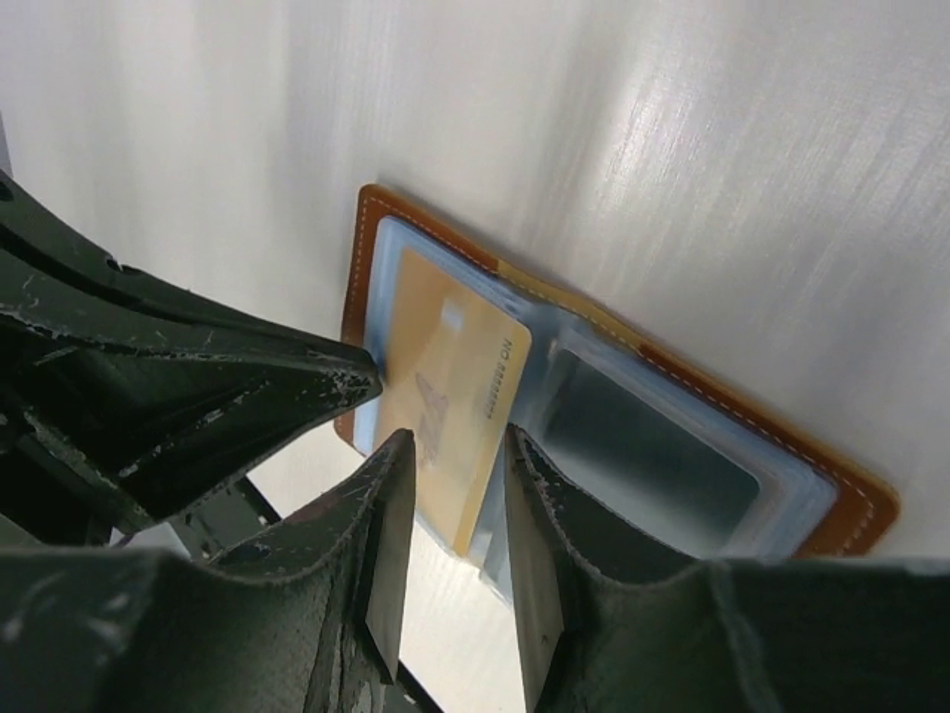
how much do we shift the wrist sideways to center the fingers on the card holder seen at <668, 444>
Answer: Right 2 inches
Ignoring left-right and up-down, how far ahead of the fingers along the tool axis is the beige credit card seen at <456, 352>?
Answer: 1 inch
